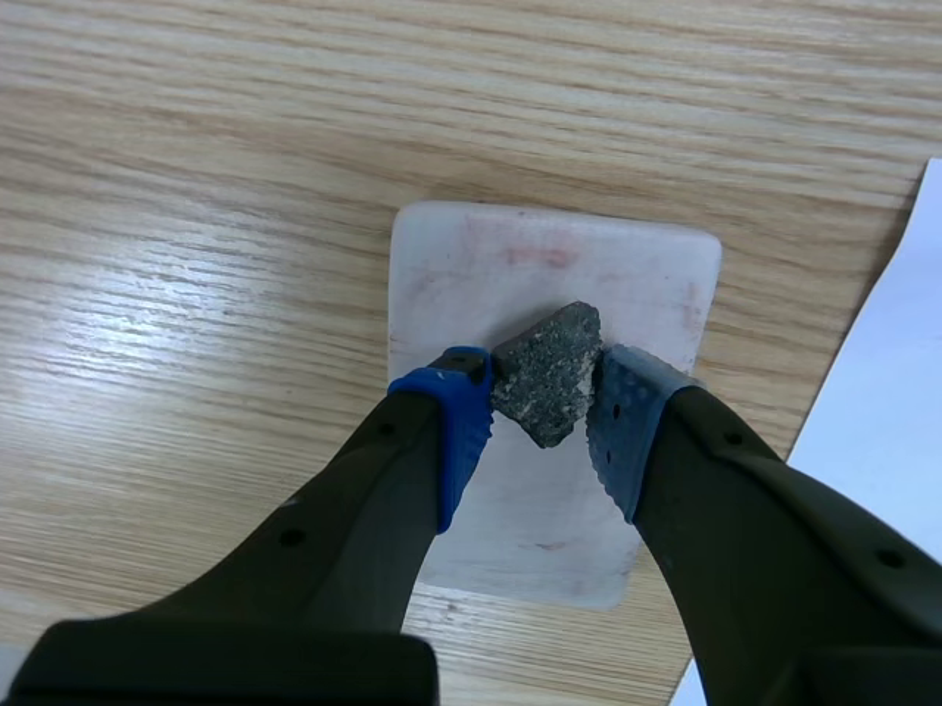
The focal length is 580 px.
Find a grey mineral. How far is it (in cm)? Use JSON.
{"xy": [548, 365], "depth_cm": 12.9}
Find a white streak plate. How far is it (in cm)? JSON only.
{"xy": [554, 264], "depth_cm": 11.3}
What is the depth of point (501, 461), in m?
0.14
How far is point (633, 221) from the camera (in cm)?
11.4
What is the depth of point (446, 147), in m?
0.12
